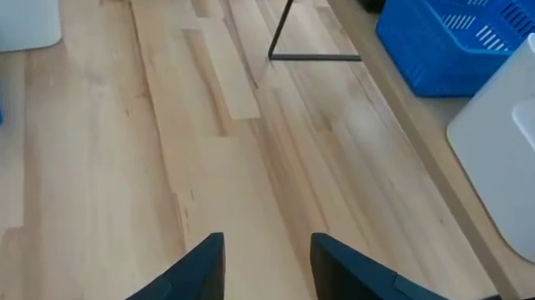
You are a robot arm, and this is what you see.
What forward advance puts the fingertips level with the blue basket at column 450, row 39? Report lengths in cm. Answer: The blue basket at column 450, row 39 is 16.9 cm ahead.
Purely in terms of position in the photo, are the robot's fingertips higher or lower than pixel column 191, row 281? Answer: In the photo, the robot's fingertips appear higher than pixel column 191, row 281.
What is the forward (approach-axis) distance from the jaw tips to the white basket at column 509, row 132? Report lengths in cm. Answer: 11.1 cm.
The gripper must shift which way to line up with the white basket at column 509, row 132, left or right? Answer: Right.
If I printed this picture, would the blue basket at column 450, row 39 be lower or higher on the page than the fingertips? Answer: The blue basket at column 450, row 39 is higher in the picture.
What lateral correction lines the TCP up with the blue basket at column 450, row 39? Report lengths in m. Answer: Roughly 0.140 m to the right for the blue basket at column 450, row 39.
